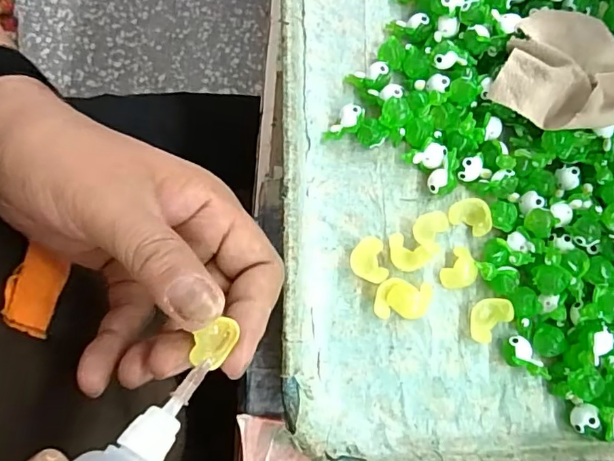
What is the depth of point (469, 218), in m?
0.278
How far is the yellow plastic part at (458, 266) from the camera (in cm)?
27.8
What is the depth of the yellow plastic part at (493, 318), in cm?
27.2
